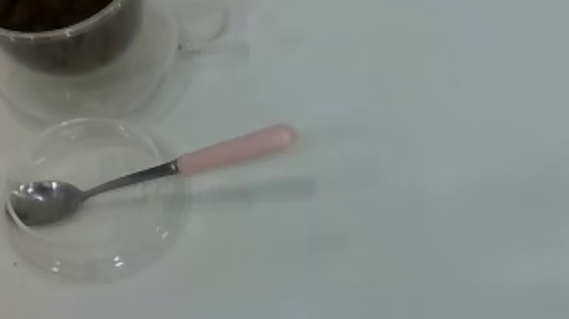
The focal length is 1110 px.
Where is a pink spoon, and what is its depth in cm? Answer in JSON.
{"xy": [50, 201], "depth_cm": 55.3}
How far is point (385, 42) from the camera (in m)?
0.604
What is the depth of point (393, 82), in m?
0.590
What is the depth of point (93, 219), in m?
0.552
